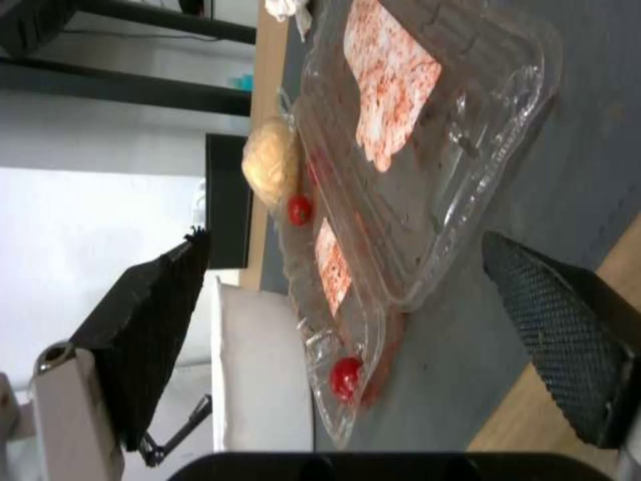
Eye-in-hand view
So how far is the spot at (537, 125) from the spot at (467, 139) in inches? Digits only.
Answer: 1.2
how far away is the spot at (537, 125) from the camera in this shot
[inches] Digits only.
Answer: 5.0
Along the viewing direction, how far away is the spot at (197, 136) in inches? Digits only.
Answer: 35.5
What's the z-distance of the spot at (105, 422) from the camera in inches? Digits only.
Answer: 2.8
